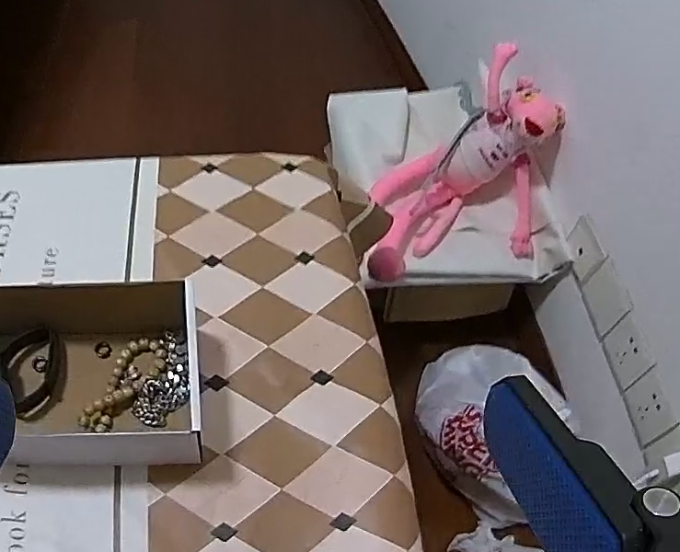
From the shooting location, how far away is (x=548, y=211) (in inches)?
34.30

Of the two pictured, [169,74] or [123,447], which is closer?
[123,447]

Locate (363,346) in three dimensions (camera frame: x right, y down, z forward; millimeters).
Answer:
(20, 58, 471)

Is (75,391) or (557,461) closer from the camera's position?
(557,461)

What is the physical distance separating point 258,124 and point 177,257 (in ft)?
2.87

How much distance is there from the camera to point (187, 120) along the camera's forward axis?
127.0 centimetres

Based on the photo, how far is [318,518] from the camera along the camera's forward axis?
380mm

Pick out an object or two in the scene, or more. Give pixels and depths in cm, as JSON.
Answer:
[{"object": "pink plush toy", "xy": [473, 163], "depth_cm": 89.1}]

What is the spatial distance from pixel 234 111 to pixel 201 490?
109.9 cm

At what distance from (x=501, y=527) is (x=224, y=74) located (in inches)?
48.37

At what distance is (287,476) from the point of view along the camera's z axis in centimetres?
39.6

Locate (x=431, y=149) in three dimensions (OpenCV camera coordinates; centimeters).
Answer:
(17.1, -22.8, 101.9)

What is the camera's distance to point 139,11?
154.6 cm

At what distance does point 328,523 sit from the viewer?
1.244 ft

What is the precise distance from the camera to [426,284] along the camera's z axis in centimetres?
84.6

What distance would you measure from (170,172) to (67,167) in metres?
0.11

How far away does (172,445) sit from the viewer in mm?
349
